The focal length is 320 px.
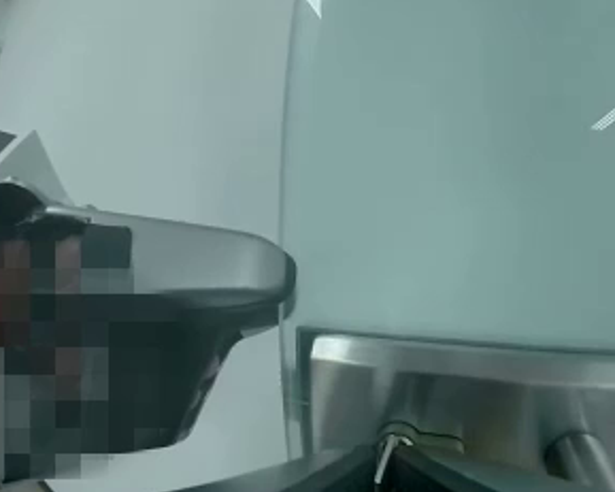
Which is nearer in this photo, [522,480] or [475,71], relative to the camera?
[522,480]

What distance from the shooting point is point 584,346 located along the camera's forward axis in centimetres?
10.1

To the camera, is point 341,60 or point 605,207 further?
point 341,60

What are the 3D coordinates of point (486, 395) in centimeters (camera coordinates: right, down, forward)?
(7.1, 6.1, 10.8)

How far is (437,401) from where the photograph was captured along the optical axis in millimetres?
115

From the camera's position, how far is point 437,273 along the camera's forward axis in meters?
0.121

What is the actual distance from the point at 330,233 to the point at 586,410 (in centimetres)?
13.5

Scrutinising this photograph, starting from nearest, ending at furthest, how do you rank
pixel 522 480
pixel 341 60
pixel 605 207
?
pixel 522 480
pixel 605 207
pixel 341 60

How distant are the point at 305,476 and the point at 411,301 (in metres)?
0.080

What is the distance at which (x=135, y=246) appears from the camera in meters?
0.100

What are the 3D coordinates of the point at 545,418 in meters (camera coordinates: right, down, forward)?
(0.096, 0.071, 0.097)

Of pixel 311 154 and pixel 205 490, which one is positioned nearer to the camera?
pixel 205 490

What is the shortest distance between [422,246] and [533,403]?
8.2 centimetres

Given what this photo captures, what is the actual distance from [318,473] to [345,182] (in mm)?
107

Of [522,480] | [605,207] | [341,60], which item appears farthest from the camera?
[341,60]

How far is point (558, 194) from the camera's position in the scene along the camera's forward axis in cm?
9.9

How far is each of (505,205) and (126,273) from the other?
13.2cm

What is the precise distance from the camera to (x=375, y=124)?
0.421 ft

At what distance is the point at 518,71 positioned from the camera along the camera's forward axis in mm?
104

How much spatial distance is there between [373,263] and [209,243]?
0.208 feet

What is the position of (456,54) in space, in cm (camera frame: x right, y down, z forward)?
(5.6, -8.0, 11.3)

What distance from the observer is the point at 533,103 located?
102 mm

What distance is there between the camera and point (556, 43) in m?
0.098
